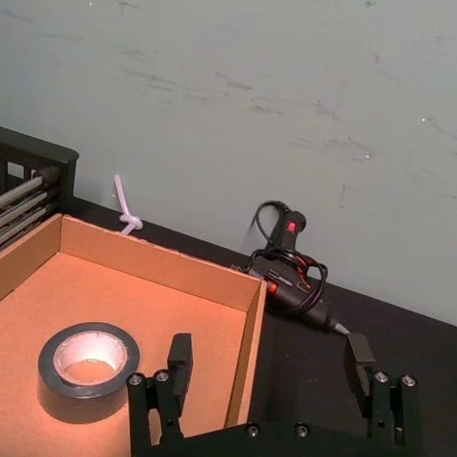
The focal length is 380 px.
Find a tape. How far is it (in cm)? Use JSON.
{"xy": [87, 361], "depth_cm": 26.1}
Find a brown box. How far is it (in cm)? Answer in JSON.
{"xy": [72, 271], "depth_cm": 33.7}
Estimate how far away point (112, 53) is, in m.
0.381
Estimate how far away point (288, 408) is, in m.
0.279
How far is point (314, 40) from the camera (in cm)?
34.9
